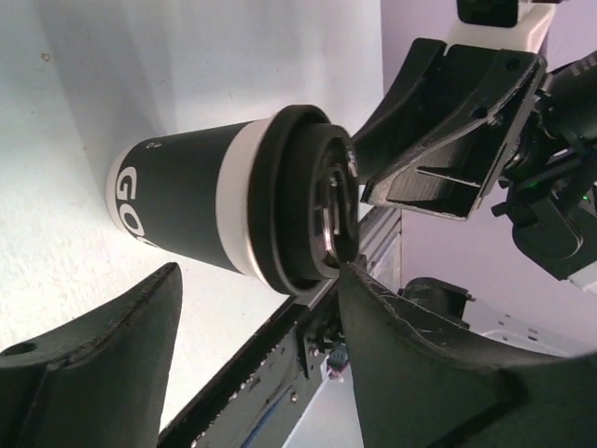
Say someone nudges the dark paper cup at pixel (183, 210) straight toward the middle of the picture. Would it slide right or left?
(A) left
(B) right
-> B
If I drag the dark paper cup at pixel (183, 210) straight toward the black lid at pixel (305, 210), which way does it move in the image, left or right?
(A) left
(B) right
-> B
